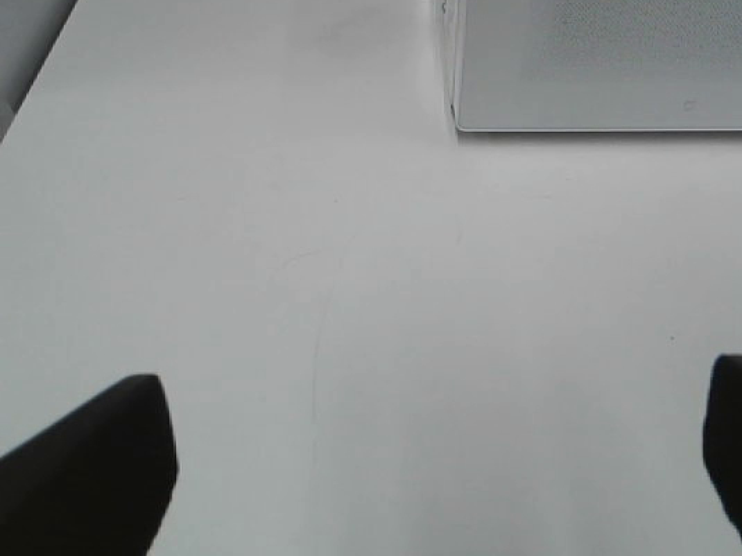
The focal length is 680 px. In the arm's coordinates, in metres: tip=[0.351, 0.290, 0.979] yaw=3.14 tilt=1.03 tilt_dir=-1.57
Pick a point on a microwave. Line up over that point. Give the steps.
Microwave: pixel (666, 42)
Spot straight below the gripper: below the image
Error right in the image ≈ 0.159 m
Error up in the image ≈ 0.358 m
Image right, in the arm's axes = (cos(yaw), sin(yaw)) = (cos(3.14), sin(3.14)) = (-1.000, 0.002)
Image up, in the arm's axes = (-sin(yaw), cos(yaw)) = (-0.002, -1.000)
Move = error right × image right + error up × image up = 0.159 × (-1.000, 0.002) + 0.358 × (-0.002, -1.000) = (-0.160, -0.358) m
Goal = tip + move = (0.351, 0.290) + (-0.160, -0.358) = (0.191, -0.068) m
Length of the move = √((-0.160)² + (-0.358)²) = 0.392 m
Already lined up (within 0.02 m)? 0.392 ≥ 0.02, so no
